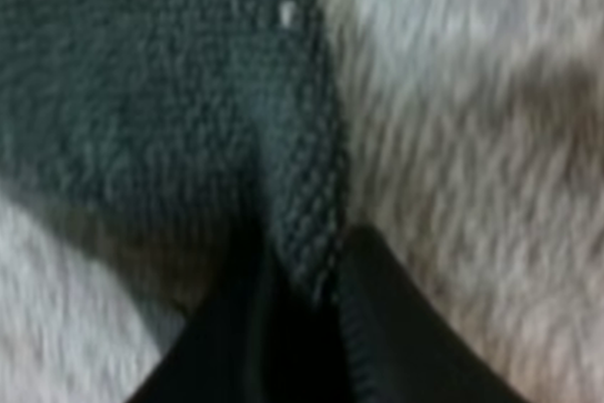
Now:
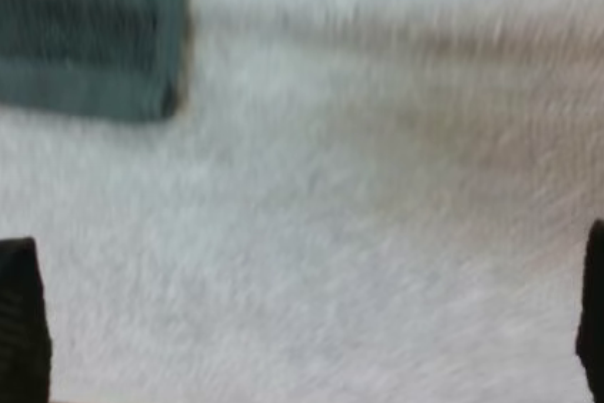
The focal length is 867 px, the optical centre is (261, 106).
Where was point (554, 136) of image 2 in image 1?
out of view
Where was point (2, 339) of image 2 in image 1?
on the gripper
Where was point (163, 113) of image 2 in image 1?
out of view
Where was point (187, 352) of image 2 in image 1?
out of view
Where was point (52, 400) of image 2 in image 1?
out of view
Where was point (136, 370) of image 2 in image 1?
out of view
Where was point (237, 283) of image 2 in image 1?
out of view
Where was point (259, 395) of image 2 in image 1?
out of view
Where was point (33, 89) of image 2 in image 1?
out of view
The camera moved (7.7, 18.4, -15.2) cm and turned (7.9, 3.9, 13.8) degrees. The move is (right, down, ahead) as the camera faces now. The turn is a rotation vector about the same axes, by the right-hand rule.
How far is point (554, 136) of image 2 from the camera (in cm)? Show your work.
Match in image 1: out of view, so can't triangulate
Depth ≈ 24.0 cm
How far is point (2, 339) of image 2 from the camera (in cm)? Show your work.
Match in image 1: it moves with the camera, so can't triangulate
Depth ≈ 9.3 cm
